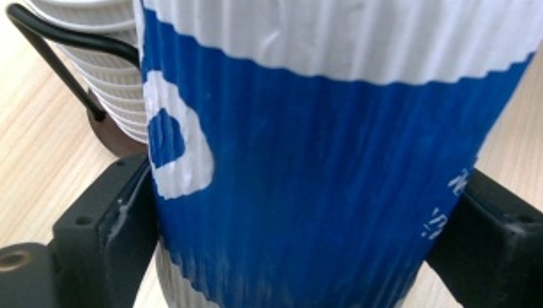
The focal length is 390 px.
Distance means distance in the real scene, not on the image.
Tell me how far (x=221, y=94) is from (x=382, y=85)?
2.1cm

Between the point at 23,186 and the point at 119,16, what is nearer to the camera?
the point at 119,16

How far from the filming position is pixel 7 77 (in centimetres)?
28.1

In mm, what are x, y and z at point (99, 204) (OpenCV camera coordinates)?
(-34, 10, 75)

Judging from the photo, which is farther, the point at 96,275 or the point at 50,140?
the point at 50,140

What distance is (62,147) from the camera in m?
0.27

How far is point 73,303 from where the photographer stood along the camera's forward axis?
0.228ft

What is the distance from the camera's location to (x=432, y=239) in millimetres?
76

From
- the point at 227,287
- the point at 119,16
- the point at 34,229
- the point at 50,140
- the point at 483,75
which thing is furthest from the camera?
the point at 50,140

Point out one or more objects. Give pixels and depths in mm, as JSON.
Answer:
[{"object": "cup", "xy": [315, 158], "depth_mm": 55}]

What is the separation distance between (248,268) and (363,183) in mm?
27

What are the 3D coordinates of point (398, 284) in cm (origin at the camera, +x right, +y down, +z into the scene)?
(2.5, 2.6, 7.8)

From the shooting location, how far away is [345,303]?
0.07m

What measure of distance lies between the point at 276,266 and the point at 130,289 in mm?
34

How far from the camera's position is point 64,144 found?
266 millimetres

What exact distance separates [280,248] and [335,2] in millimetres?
40

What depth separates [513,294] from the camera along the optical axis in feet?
0.21

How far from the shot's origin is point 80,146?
0.875ft
